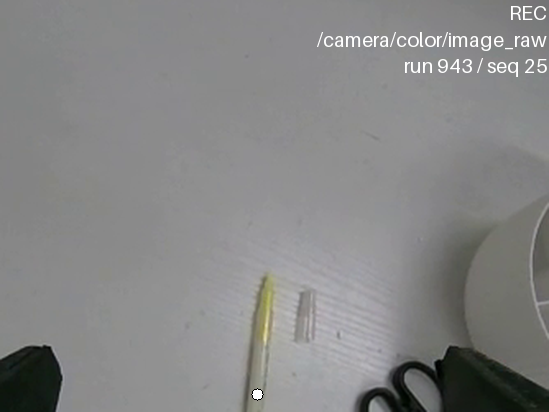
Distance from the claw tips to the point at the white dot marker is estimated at 25 centimetres.
